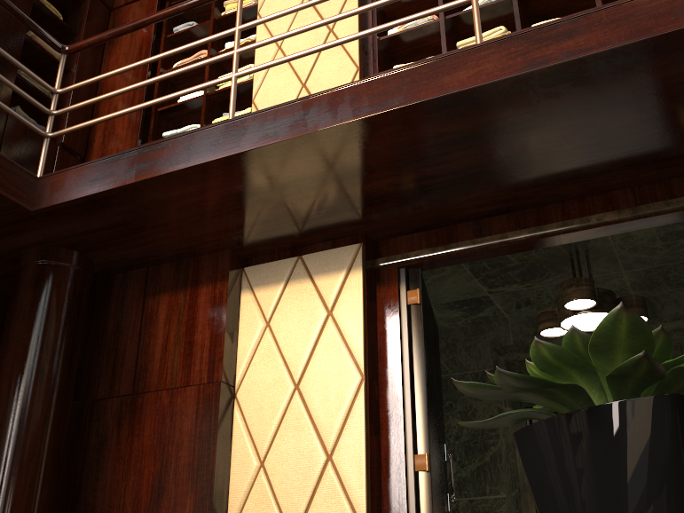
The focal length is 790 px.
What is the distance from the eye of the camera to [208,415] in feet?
10.6

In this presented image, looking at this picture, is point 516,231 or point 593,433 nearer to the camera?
point 593,433

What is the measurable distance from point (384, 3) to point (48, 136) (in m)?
1.60

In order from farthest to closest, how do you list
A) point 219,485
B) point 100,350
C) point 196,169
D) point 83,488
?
point 100,350 > point 83,488 > point 219,485 > point 196,169

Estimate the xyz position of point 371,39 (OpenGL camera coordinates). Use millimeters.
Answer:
(147, 1092, -3926)

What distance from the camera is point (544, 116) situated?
8.61ft

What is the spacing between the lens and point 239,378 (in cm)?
335

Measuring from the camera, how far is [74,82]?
4483 mm

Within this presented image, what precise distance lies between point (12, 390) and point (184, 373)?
0.69 meters

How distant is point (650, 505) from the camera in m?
0.52

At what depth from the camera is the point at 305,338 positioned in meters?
3.28

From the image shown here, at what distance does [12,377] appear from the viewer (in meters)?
3.27

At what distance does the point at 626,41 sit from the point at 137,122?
2.88 meters

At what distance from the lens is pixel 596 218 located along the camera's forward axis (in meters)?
3.04

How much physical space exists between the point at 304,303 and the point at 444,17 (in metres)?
1.57

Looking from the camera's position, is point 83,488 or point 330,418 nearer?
point 330,418

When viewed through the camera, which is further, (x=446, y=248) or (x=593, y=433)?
(x=446, y=248)

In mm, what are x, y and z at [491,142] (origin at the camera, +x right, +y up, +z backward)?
(525, 402, -2764)

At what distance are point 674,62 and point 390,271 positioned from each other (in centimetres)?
144

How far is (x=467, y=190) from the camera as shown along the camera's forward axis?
3.07 metres

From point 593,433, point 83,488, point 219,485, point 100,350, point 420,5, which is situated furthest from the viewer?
point 420,5

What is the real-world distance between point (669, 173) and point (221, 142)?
1.68m

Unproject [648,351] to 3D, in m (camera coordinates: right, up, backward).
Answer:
(0.21, -0.07, -0.56)
